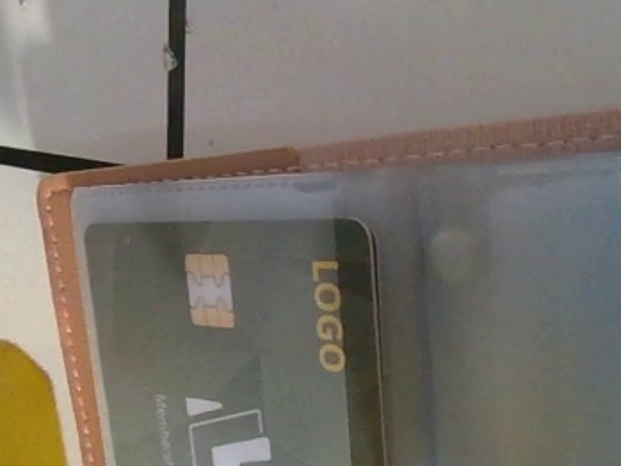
* **the spot at pixel [84, 114] camera depth (centimetres):** 13
* **far object the spot at pixel [563, 31] vs the spot at pixel [32, 441]:** spot at pixel [32, 441]
* **closer to viewer the spot at pixel [554, 285] vs the spot at pixel [159, 116]:** spot at pixel [554, 285]
* **nearest to cam (the spot at pixel [24, 331]|the spot at pixel [161, 406]):** spot at pixel [161, 406]
* **3D distance between the spot at pixel [563, 31] and the spot at pixel [24, 331] (centimetres):** 12
* **straight-line distance the spot at pixel [161, 406] to the spot at pixel [554, 285] (centimetres):** 7
